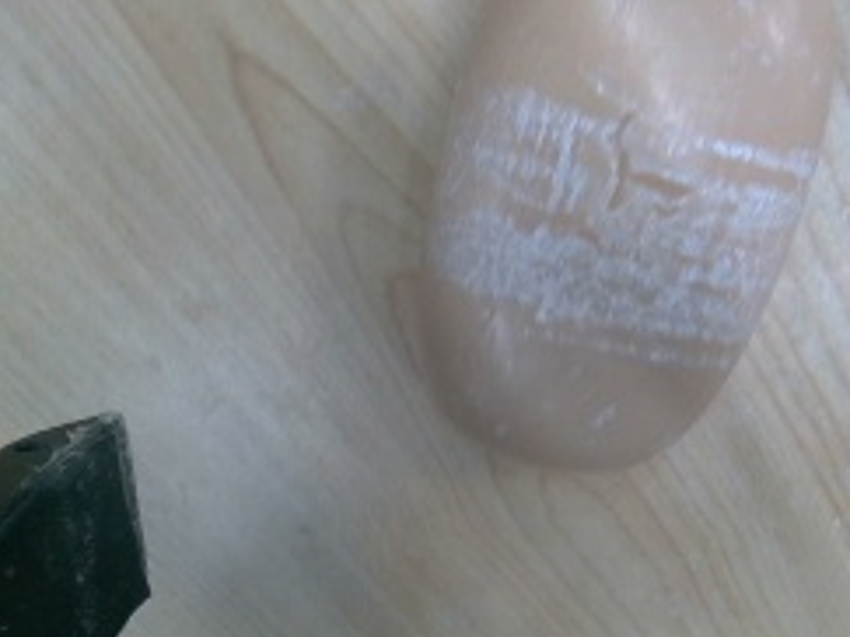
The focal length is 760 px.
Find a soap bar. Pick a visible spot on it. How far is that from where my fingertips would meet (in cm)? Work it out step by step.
Where the fingertips would meet: at (530, 474), depth ≈ 11.2 cm
Soap bar: at (627, 222), depth ≈ 11.2 cm
Forward = object depth - fingertip depth = 11.2 - 11.2 = 0.0 cm
Right of the fingertips ≈ 1.5 cm
Down from the fingertips ≈ -3.7 cm
Total distance = √(forward² + right² + down²) = √(0.0² + 1.5² + (-3.7)²) = 4.0 cm
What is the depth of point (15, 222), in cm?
14.2
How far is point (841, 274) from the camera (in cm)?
14.0
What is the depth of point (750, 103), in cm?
10.8
